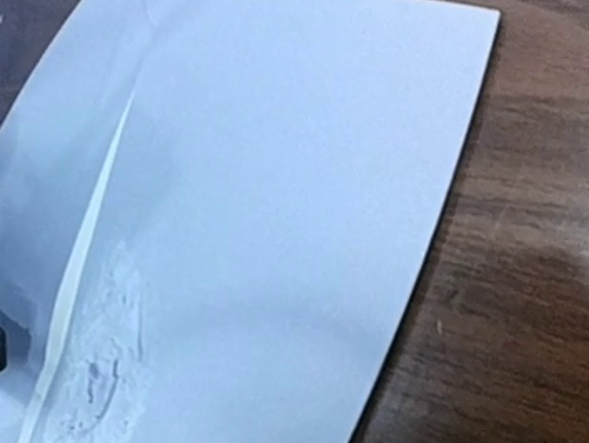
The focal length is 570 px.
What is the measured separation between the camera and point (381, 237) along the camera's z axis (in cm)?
11.2

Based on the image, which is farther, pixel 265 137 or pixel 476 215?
pixel 265 137

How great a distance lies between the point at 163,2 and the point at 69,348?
0.346 ft

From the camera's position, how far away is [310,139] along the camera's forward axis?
124 mm

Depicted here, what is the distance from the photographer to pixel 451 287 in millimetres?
105

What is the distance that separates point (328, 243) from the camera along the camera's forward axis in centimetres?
11.7

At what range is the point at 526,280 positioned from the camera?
0.319 ft

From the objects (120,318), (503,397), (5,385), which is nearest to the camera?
(503,397)

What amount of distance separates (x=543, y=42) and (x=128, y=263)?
0.366 feet

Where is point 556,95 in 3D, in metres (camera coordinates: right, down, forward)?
(0.051, -0.025, 0.100)

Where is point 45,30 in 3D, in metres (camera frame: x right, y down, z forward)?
(-0.094, -0.076, 0.197)

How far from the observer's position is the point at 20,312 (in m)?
0.17

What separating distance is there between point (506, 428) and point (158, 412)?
0.267 ft

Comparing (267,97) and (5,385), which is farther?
(5,385)

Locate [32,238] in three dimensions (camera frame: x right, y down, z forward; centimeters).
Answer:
(-8.3, 0.5, 16.7)

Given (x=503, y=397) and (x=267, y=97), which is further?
(x=267, y=97)

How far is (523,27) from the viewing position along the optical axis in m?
0.11

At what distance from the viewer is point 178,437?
0.412 feet

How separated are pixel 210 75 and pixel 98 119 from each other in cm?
4.1

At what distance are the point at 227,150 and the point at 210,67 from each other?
25 mm

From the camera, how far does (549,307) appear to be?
9.4 centimetres

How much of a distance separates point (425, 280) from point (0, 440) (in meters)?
0.15

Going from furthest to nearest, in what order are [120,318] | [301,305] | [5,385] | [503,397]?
[5,385] → [120,318] → [301,305] → [503,397]
